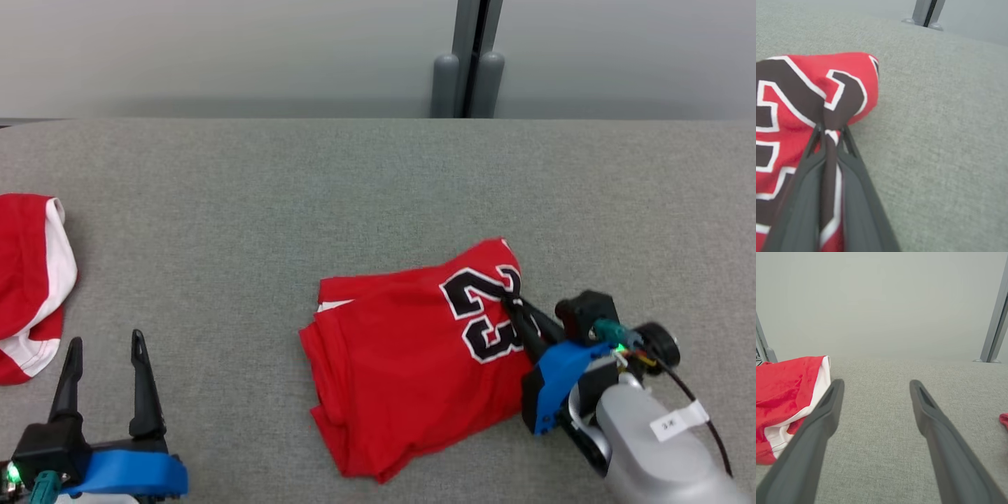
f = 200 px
The point at x=976, y=222 is how far from the camera? Roughly is fine. Don't use digits.
Answer: Five inches
Report the depth value at the point at x=938, y=16. Roughly is fine. Don't use digits.
Answer: Twenty-one inches
Please tell me the depth of the point at x=949, y=15 as seen from the camera. Roughly is fine. Don't use digits.
Answer: Twenty inches
Is the point at x=989, y=160 less than 10 inches out from the lens? True or false?
Answer: True
What's nearer the camera in this picture, the point at x=840, y=39 or the point at x=875, y=9?
Answer: The point at x=840, y=39
Estimate the true distance between the point at x=791, y=50 and the point at x=840, y=39. Roughly is fine. Don't use digits.
Answer: Two inches
